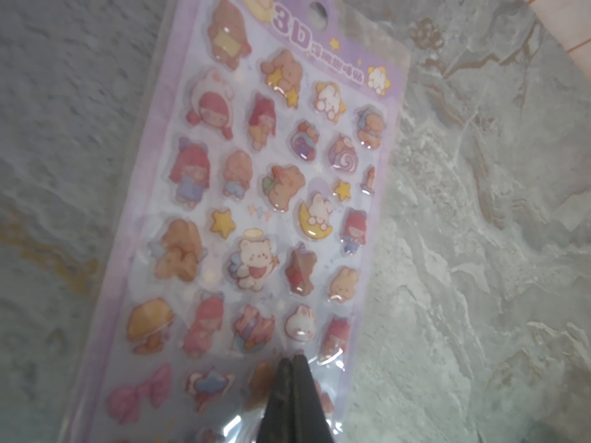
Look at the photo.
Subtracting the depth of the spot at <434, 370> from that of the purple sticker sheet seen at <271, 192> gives -37 mm.
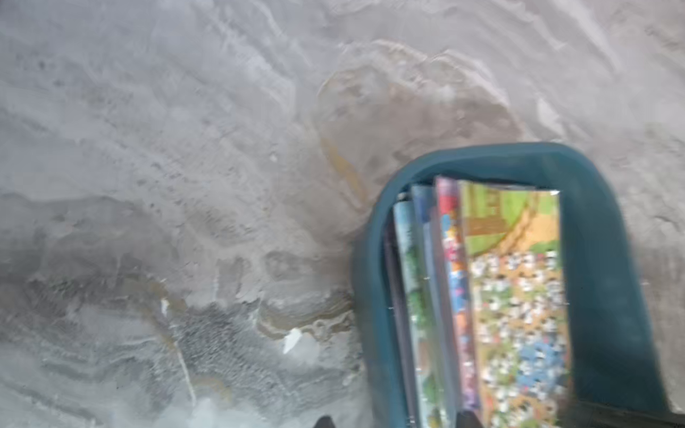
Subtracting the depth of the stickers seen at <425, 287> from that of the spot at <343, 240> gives 39 mm.
